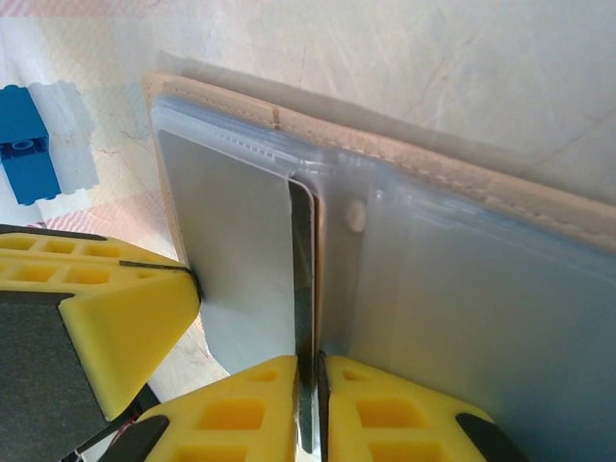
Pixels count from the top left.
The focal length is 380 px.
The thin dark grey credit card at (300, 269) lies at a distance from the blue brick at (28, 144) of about 0.295 m.
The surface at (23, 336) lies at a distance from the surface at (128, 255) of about 0.041 m.
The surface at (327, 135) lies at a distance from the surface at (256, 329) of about 0.065 m.
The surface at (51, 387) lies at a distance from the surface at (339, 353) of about 0.069 m.
